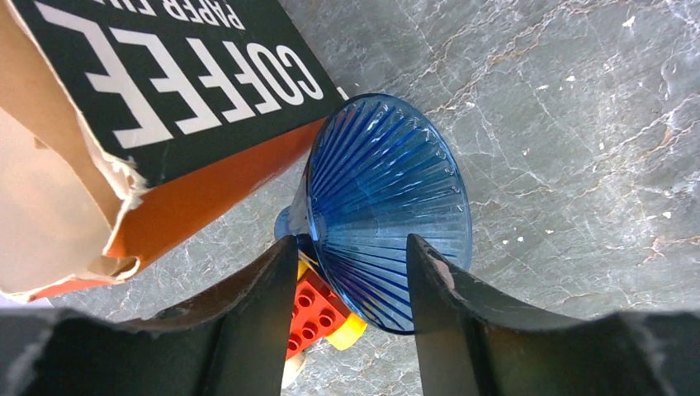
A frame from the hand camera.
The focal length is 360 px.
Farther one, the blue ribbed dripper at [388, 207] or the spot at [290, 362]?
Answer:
the spot at [290, 362]
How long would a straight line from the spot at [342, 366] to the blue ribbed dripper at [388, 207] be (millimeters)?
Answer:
157 mm
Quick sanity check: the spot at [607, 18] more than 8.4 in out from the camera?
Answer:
no
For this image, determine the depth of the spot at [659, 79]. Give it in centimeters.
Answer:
14.0 cm
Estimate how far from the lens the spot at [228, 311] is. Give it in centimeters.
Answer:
7.3 cm
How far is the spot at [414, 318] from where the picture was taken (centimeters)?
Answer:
11.0 cm
